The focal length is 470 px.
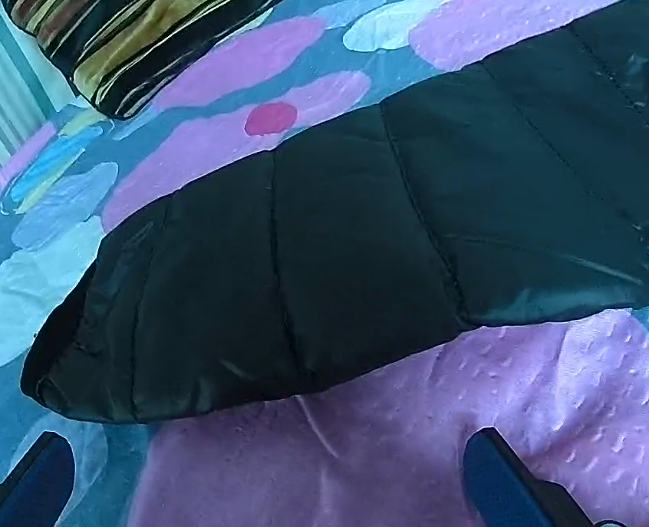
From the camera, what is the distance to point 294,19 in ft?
1.404

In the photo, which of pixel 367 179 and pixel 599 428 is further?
pixel 367 179

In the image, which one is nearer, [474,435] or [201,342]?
[474,435]

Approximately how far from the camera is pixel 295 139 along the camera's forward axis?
19.5 cm

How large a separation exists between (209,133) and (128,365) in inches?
7.17

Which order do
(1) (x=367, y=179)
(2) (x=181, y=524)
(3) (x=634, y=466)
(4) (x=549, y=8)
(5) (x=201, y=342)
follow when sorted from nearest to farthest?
1. (3) (x=634, y=466)
2. (2) (x=181, y=524)
3. (5) (x=201, y=342)
4. (1) (x=367, y=179)
5. (4) (x=549, y=8)

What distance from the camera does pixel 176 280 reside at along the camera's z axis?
0.509 feet

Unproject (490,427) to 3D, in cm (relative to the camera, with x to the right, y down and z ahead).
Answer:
(3.9, 3.6, 9.9)

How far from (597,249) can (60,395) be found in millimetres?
169

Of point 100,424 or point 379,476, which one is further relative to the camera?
point 100,424

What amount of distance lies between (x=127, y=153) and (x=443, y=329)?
285mm

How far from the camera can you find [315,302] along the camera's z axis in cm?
12.7

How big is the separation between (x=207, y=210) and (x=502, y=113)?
11.5cm

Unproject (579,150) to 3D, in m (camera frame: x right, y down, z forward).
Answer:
(0.080, -0.036, 0.130)

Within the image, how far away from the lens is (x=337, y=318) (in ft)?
0.394

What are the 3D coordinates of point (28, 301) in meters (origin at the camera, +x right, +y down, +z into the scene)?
(-0.157, 0.018, 0.217)

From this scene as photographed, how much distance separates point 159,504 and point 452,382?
87 mm

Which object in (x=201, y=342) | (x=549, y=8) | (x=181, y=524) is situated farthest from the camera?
(x=549, y=8)

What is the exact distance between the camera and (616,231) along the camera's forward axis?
0.106 metres

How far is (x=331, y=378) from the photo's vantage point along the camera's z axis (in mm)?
116

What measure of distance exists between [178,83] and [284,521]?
40.9 cm

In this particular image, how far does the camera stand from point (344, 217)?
0.144 m

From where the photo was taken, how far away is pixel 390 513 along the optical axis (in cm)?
9.8
